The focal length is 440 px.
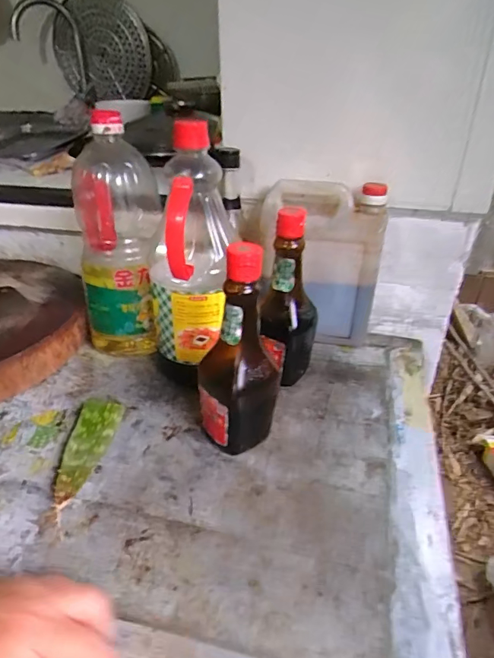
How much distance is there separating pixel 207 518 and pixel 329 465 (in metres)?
0.134

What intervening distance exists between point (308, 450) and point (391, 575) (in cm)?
13.9

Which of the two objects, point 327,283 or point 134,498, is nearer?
point 134,498

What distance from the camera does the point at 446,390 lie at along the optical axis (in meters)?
1.574

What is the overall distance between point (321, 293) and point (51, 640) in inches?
18.28

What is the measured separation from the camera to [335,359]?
59.7cm

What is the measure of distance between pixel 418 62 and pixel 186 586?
88.7 centimetres

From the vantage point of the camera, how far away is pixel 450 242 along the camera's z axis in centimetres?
59.2

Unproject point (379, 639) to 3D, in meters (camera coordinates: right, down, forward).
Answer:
(0.091, 0.214, 0.303)

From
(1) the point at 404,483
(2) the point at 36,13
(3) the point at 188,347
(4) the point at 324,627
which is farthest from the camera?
(2) the point at 36,13

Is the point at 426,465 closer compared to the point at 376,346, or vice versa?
the point at 426,465

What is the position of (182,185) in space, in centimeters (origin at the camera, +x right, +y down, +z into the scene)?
(-6.3, -14.1, 43.2)

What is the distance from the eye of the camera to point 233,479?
0.420 meters

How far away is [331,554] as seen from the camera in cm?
35.7

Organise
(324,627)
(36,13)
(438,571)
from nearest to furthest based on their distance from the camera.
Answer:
1. (324,627)
2. (438,571)
3. (36,13)

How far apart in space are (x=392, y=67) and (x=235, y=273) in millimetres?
638

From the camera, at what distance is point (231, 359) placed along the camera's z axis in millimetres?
440

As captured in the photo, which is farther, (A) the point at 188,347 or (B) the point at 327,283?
(B) the point at 327,283

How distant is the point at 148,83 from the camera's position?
4.726ft

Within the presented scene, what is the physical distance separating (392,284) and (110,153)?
0.421 m

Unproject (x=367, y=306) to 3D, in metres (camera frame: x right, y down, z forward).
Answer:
(0.162, -0.030, 0.593)

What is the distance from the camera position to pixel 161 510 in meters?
0.386

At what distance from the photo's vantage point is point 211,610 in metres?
0.315
